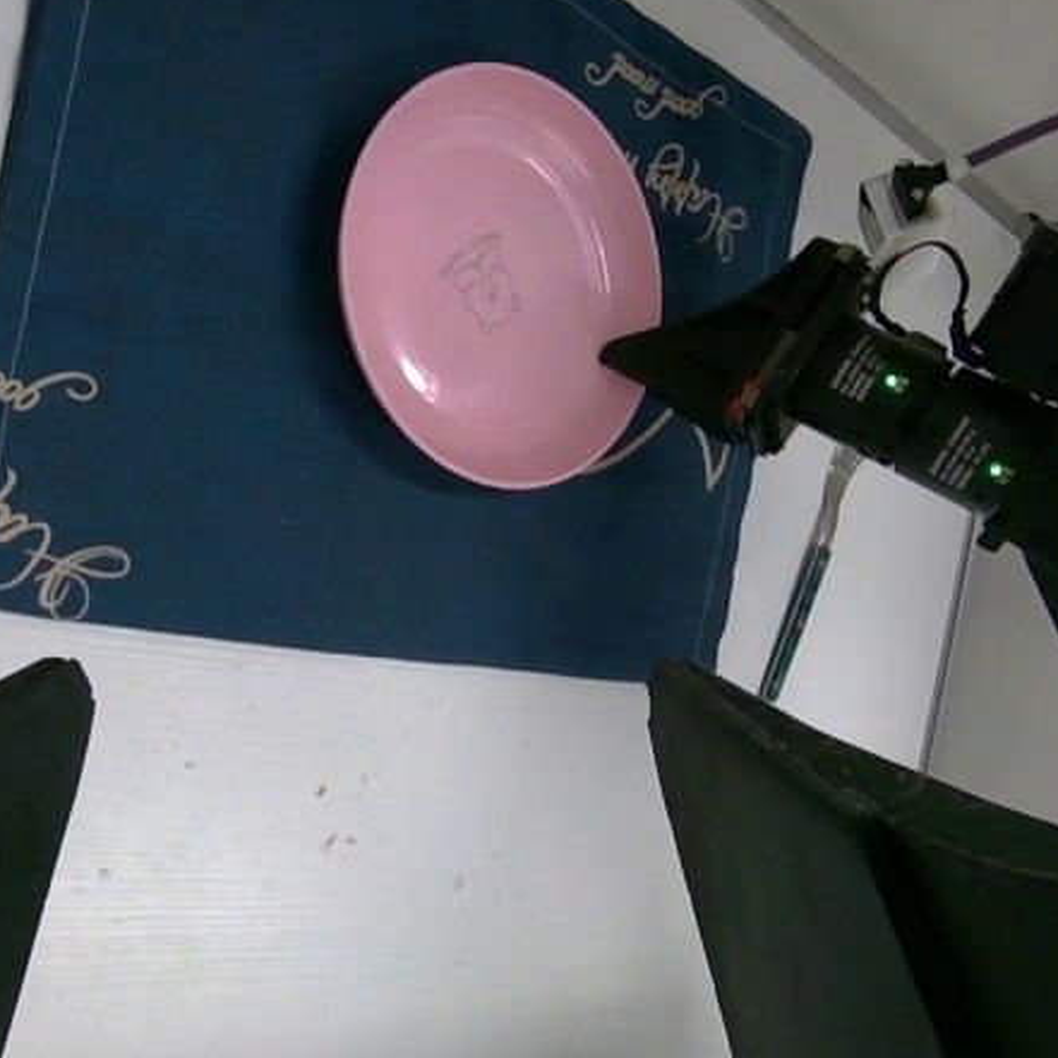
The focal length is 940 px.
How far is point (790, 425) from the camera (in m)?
0.48
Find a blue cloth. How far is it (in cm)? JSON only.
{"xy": [181, 459], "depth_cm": 39.5}
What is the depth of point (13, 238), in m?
0.35
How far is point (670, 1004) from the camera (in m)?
0.62
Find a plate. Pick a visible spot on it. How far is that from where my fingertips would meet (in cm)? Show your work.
Where the fingertips would meet: pixel (365, 676), depth ~ 14.9 cm
Plate: pixel (500, 243), depth ~ 47.1 cm
Ahead = object depth - fingertip depth = 47.1 - 14.9 = 32.2 cm
Right of the fingertips ~ 5.5 cm
Down from the fingertips ~ -18.3 cm
Distance = sqrt(ahead**2 + right**2 + down**2) = sqrt(32.2**2 + 5.5**2 + (-18.3)**2) = 37.4 cm
